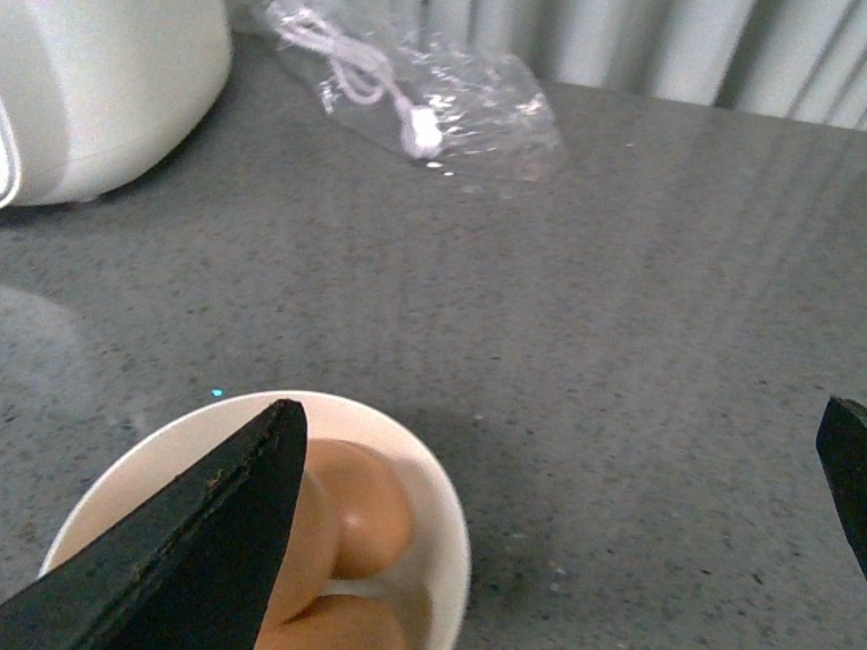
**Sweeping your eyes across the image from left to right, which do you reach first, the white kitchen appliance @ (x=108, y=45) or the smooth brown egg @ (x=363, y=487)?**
The white kitchen appliance

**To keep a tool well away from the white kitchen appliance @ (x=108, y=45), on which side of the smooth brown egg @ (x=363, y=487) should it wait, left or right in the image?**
Right

